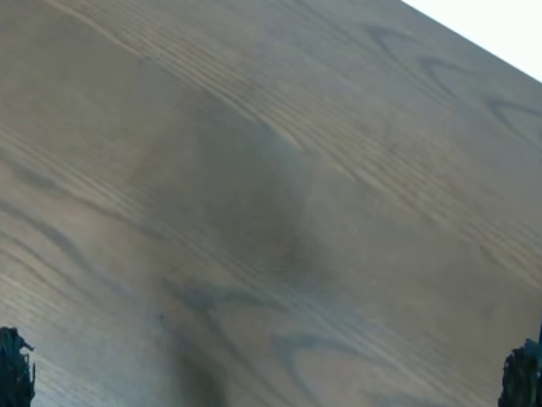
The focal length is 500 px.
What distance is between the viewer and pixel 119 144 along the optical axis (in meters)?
0.52

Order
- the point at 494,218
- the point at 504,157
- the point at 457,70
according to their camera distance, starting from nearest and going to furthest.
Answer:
the point at 494,218 < the point at 504,157 < the point at 457,70

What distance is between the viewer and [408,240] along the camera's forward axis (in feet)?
1.86

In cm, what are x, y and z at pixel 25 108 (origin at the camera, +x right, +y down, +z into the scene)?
(-25.7, -9.8, 51.0)

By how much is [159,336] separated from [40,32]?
370 mm

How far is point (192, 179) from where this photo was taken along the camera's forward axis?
20.73 inches

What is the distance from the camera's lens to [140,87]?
0.56m

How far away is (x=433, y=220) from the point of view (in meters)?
0.59

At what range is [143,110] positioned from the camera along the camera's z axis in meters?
0.55

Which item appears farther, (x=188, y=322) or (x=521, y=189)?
(x=521, y=189)

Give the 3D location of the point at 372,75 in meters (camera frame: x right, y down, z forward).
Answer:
(0.137, -0.174, 0.674)

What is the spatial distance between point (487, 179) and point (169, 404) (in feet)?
1.56

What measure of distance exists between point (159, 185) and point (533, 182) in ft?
1.61

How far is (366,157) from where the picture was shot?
1.988 feet

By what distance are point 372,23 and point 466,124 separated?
19.9cm

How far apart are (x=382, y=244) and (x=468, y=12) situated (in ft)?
1.35

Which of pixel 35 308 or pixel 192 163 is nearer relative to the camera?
pixel 35 308

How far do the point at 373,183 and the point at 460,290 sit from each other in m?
0.15

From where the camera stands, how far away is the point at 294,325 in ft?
1.59

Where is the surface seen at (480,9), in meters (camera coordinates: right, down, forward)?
(0.307, -0.284, 0.727)

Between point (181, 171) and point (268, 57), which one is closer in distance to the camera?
point (181, 171)

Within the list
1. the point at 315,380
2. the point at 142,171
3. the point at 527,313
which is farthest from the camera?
the point at 527,313

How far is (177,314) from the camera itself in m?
0.46
